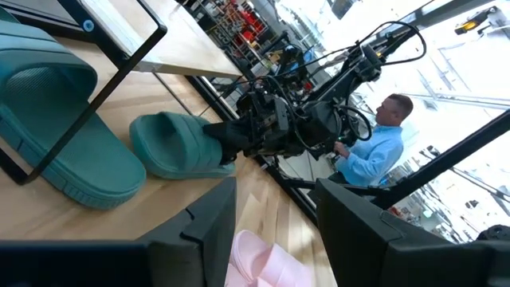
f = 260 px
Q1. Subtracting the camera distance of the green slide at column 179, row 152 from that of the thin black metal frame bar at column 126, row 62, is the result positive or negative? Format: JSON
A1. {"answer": "negative"}

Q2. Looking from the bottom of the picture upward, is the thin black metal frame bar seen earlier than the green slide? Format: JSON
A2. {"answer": "no"}

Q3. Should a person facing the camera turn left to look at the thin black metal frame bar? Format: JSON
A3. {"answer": "no"}

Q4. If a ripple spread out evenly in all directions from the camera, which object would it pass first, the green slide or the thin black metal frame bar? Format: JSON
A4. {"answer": "the thin black metal frame bar"}

